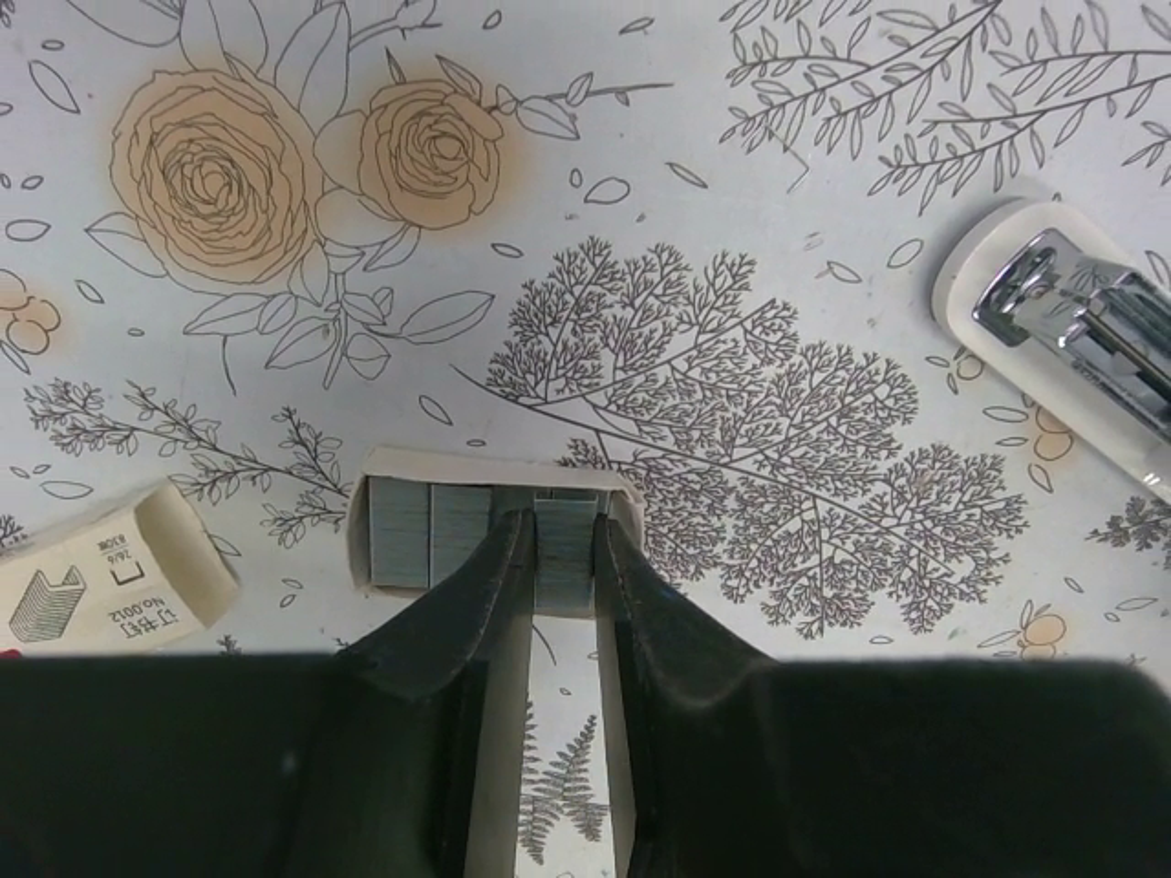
Okay, and how long is the grey staple block near (399, 503)? No need to be exact. 1 inch
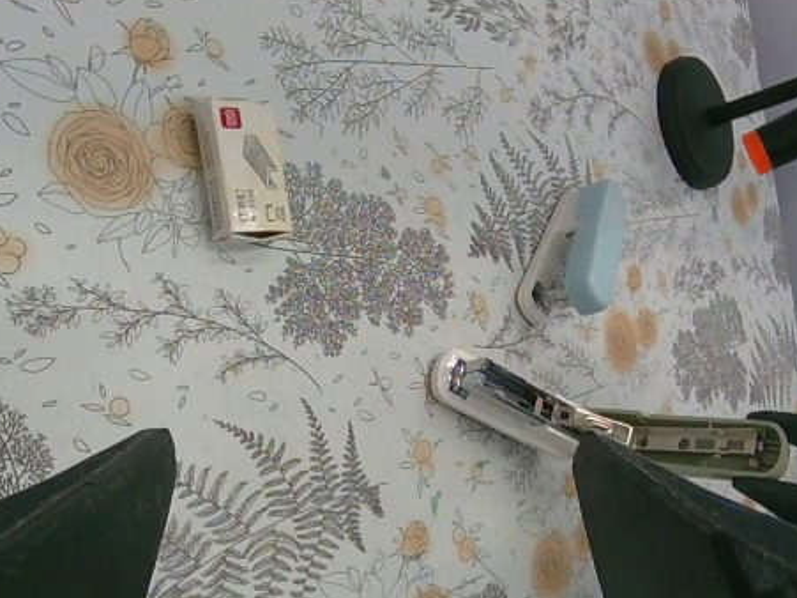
Okay, and how long is the small beige staple box near (241, 145)? No need to be exact. 2 inches
